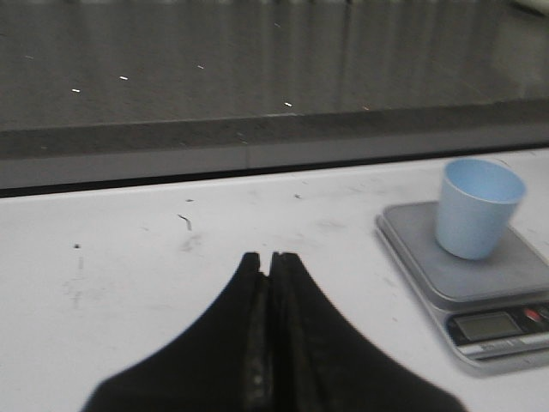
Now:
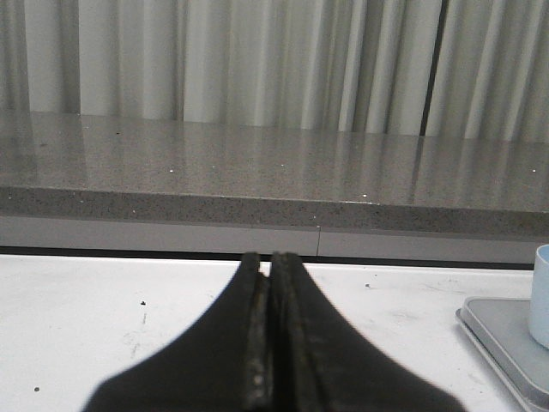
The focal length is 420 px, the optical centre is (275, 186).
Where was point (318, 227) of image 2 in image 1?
[244, 143]
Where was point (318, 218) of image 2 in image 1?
[243, 134]
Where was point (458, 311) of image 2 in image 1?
[377, 218]
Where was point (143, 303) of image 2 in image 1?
[76, 246]
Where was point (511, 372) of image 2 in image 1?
[417, 277]
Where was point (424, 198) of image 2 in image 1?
[347, 101]
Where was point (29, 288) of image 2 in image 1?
out of view
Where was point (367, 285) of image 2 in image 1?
[297, 195]
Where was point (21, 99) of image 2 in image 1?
out of view
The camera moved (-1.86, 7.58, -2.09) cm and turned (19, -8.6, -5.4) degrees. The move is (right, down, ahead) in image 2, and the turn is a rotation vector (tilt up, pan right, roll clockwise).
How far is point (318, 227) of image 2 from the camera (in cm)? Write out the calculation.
Same point in image 1: (244, 143)
Lens distortion: small
Corrected for the turn = (244, 143) rotated by (-19, 8.6, 5.4) degrees = (305, 284)
Parallax in y = 284 - 227 = 57 px
Pixels from centre = 284 - 186 = 98 px
Depth = (focal length * move down - pixels from centre * move ahead) / parallax = (420 * 7.58 - 98 * (-2.09)) / 57 = (3183.6 - (-204.82)) / 57 = 3388.42 / 57 = 59.4 cm
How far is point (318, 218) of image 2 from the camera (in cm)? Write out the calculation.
Same point in image 1: (243, 134)
Lens distortion: small
Corrected for the turn = (243, 134) rotated by (-19, 8.6, 5.4) degrees = (305, 275)
Parallax in y = 275 - 218 = 57 px
Pixels from centre = 275 - 186 = 89 px
Depth = (focal length * move down - pixels from centre * move ahead) / parallax = (420 * 7.58 - 89 * (-2.09)) / 57 = (3183.6 - (-186.01)) / 57 = 3369.61 / 57 = 59.1 cm
